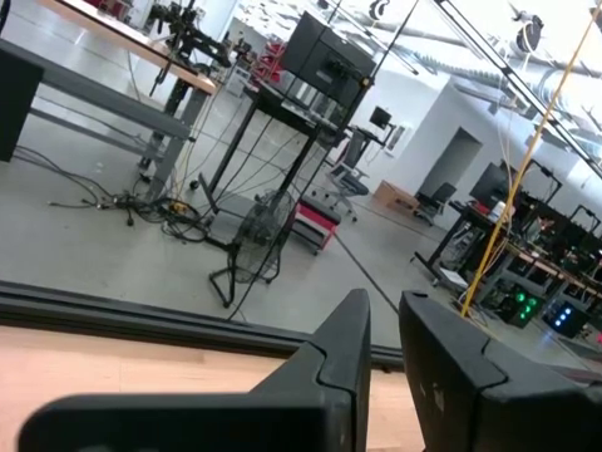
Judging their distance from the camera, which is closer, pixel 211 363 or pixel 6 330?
pixel 6 330

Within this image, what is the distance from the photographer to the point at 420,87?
4.47 m

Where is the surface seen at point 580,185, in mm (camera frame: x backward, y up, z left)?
(-4208, 458, -3109)

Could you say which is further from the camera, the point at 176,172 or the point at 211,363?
the point at 176,172

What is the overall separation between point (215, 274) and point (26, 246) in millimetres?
771

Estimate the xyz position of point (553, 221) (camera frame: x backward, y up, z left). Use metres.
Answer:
(-4.037, 0.049, -2.680)

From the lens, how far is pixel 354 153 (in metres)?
4.53

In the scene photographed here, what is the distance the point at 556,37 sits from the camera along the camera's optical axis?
3536 mm

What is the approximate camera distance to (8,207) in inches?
71.06

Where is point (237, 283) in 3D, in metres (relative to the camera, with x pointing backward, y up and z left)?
(-2.071, -0.285, 0.309)

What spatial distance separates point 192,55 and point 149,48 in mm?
580

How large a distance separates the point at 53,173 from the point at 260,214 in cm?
107.9

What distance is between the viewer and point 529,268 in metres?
4.04

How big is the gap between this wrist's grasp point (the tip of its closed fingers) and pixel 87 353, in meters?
0.29

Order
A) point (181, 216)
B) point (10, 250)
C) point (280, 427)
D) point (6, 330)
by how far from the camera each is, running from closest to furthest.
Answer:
point (280, 427)
point (6, 330)
point (10, 250)
point (181, 216)

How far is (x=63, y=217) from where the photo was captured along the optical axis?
6.332 feet

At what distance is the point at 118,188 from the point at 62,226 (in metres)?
0.59

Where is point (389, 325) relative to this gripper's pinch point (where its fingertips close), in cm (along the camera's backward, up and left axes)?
(-263.6, -66.6, -59.1)

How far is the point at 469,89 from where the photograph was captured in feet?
14.33

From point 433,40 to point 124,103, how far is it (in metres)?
3.44

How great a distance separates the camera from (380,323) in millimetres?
2720

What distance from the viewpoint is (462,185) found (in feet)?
14.87

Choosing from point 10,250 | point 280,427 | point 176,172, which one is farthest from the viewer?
point 176,172

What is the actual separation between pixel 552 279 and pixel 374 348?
4.42 meters

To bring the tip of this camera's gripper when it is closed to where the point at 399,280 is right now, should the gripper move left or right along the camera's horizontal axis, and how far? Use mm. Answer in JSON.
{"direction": "right", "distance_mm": 874}

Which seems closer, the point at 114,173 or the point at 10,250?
the point at 10,250

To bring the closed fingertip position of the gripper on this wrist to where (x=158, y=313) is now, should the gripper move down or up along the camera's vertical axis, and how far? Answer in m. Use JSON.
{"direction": "down", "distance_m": 0.059}
